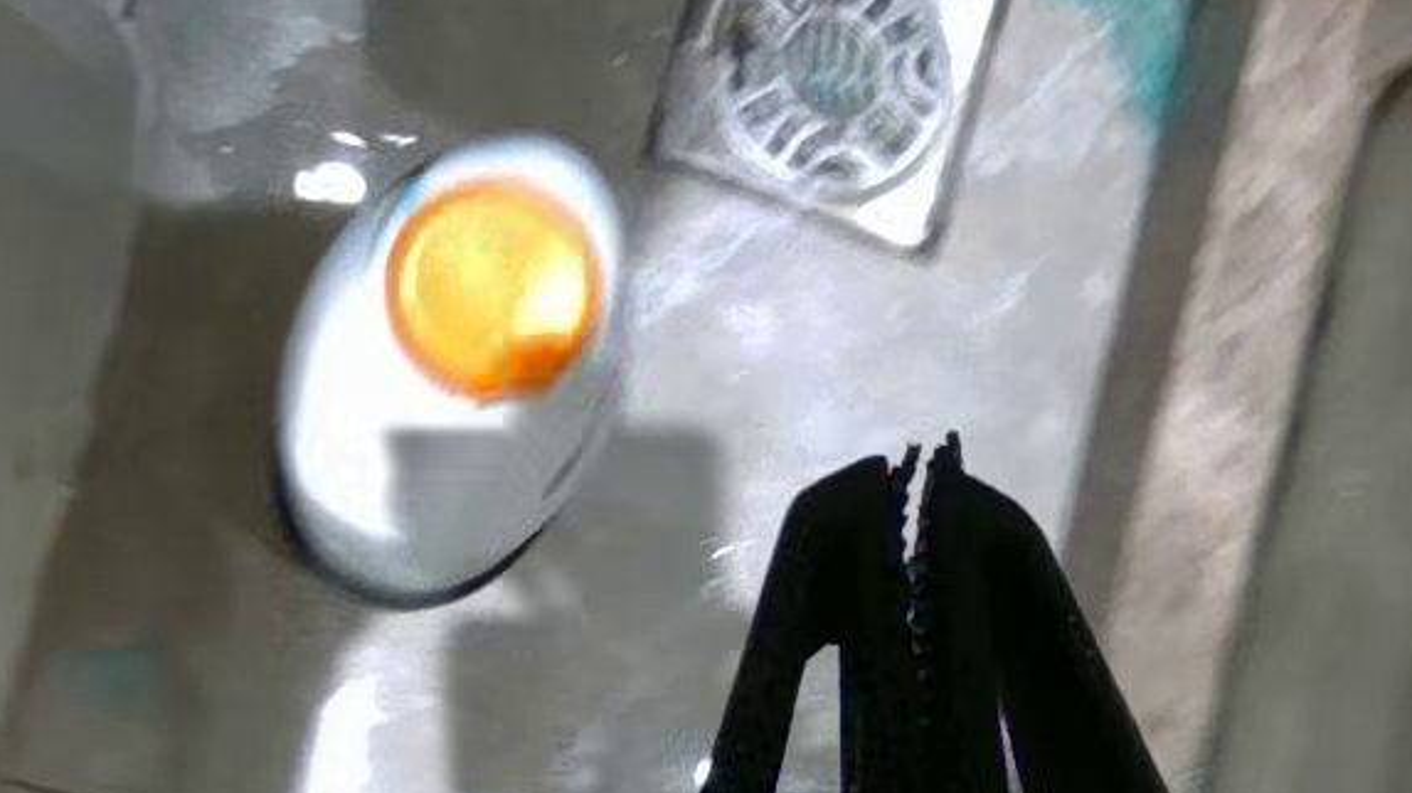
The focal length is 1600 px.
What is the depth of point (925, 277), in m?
0.530
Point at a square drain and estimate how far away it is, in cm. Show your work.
Position in the image: (836, 77)
Opposite edges: (691, 8), (972, 113)
Span in pixels = sqrt((972 - 691)^2 + (113 - 8)^2) = 300 px
True span: about 10.1 cm
Distance from the camera = focal length * true span / span in pixels = 1600 * 10.1 / 300 = 53.9 cm
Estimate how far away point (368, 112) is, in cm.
50.1
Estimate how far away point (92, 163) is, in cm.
48.7
